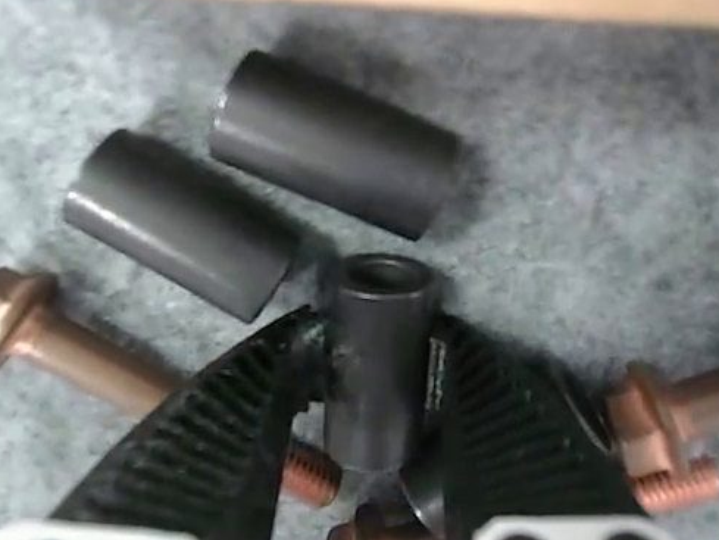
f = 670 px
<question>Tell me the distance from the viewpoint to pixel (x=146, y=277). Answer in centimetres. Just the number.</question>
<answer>11.5</answer>
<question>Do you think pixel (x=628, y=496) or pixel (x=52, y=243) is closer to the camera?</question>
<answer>pixel (x=628, y=496)</answer>
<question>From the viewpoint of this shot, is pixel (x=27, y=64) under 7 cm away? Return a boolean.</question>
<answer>false</answer>
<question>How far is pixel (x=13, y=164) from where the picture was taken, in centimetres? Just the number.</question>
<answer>10.8</answer>
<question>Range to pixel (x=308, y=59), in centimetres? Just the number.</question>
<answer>9.6</answer>
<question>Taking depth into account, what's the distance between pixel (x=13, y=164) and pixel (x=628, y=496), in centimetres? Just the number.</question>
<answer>10.3</answer>
